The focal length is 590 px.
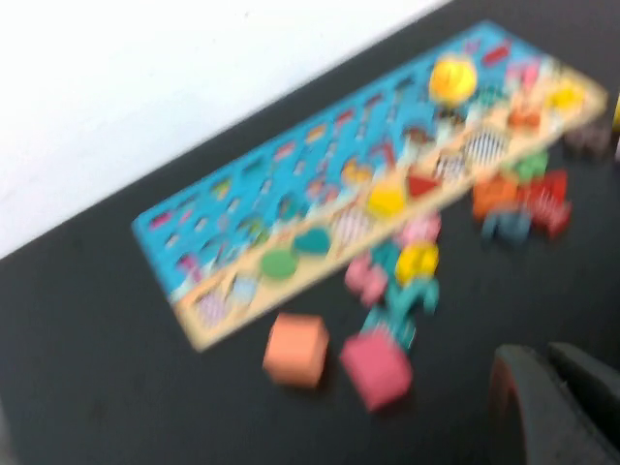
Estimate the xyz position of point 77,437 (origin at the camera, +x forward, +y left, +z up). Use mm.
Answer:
(472, 186, -159)

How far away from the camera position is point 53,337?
54.1cm

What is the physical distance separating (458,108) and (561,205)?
0.521 feet

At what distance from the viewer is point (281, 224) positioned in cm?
56.1

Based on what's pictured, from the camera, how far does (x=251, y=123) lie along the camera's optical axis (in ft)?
2.192

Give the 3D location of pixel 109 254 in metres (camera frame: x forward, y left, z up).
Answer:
(0.591, 0.201, -0.017)

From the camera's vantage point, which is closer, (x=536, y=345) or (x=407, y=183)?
(x=536, y=345)

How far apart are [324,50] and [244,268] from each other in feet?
0.990

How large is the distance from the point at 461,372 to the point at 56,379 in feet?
1.111

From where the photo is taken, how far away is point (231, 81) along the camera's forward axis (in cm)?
65.3

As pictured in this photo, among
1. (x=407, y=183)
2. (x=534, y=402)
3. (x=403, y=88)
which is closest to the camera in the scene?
(x=534, y=402)

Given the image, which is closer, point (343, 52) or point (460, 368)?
point (460, 368)

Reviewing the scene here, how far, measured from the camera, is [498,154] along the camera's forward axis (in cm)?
55.5

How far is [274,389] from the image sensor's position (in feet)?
1.509

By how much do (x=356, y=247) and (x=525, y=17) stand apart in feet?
1.199

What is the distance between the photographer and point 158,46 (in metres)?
0.586

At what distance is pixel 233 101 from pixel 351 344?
0.352 m

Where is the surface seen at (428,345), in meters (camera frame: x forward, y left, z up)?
(0.455, -0.090, -0.083)

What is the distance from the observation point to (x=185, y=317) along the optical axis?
1.706 feet

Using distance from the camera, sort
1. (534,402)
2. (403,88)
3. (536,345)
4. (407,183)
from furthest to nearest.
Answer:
(403,88) > (407,183) > (536,345) > (534,402)

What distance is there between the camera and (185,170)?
2.112 feet

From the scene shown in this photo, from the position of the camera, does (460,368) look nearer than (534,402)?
No

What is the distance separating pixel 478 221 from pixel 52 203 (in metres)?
0.434
